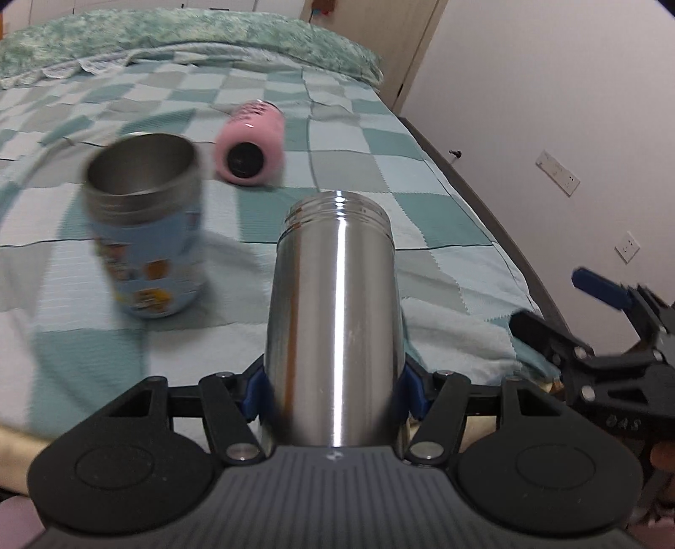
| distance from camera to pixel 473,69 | 145.0 cm. |
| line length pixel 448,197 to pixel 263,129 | 27.4 cm. |
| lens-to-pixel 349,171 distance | 41.1 cm. |
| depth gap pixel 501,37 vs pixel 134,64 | 61.6 cm. |
